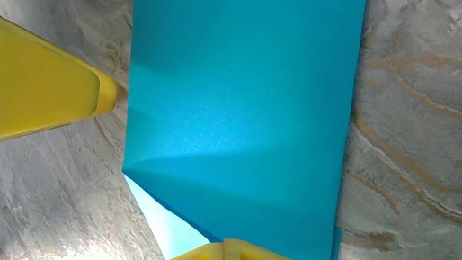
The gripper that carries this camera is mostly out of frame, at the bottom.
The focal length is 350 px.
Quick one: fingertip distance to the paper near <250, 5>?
About 8.5 cm.
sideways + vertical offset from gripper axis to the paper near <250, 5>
Right 1.0 cm, up 5.7 cm.
